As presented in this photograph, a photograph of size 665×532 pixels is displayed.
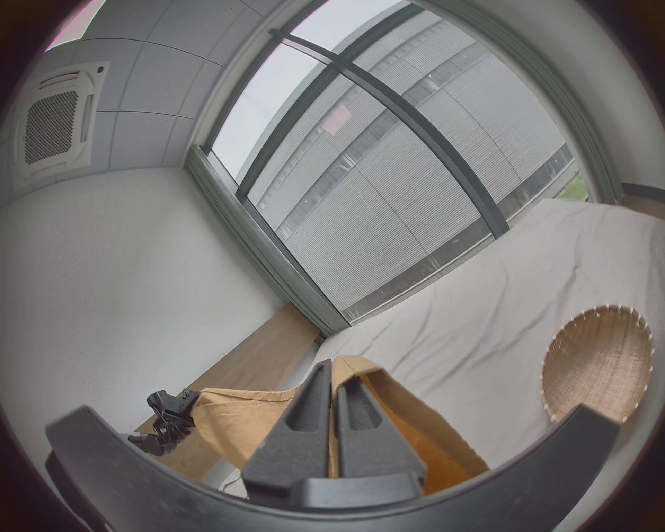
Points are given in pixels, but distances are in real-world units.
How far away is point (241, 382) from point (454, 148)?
1.899 meters

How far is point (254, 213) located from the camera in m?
1.625

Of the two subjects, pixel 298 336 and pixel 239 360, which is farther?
pixel 298 336

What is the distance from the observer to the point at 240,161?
62.64 inches

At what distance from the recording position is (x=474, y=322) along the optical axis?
1.779 ft

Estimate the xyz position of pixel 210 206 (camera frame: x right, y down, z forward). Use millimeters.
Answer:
(-1273, -635, 1601)

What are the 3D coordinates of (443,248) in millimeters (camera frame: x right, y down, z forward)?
(780, -127, 1126)

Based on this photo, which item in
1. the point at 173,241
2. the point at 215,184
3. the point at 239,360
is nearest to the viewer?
the point at 239,360

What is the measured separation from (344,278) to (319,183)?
0.805 meters

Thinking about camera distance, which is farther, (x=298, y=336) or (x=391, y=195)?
(x=298, y=336)

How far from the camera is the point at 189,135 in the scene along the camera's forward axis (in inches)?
51.56

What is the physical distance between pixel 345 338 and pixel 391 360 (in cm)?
60.3

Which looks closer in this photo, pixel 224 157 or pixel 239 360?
pixel 239 360

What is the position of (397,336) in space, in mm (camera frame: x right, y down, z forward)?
(342, 360, 863)

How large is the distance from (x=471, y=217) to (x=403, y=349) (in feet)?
3.178

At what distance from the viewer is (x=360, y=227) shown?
1.327 meters

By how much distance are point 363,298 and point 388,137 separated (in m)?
1.239

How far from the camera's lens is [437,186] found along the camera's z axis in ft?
3.356

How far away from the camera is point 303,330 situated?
1.493 m

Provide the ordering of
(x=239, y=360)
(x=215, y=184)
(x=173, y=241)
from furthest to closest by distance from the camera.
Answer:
(x=215, y=184) → (x=173, y=241) → (x=239, y=360)

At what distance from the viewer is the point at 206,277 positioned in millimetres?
1220

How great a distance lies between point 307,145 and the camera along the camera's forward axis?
1.263m

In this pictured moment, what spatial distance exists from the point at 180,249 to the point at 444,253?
2.017 metres
